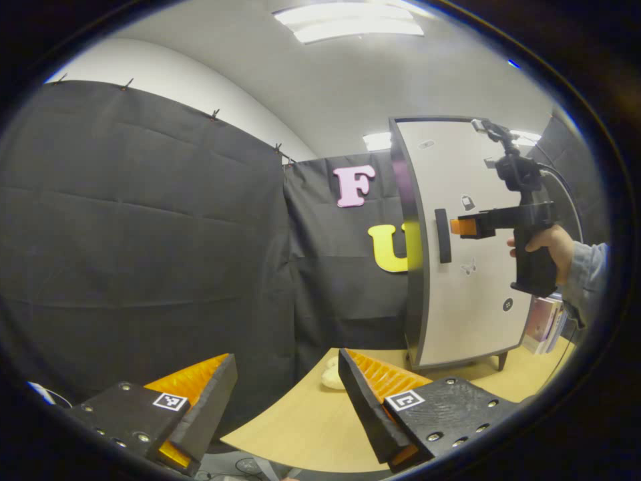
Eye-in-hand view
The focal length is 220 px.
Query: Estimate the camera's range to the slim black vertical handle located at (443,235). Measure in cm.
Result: The slim black vertical handle located at (443,235) sits about 48.0 centimetres away.
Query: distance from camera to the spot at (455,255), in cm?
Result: Its depth is about 47.8 centimetres.
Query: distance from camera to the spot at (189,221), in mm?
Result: Roughly 700 millimetres.
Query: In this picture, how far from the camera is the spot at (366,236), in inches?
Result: Looks like 48.6 inches.
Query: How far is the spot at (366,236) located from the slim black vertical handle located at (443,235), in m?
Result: Around 0.756 metres, point to point.
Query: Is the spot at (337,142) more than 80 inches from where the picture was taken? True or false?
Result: True
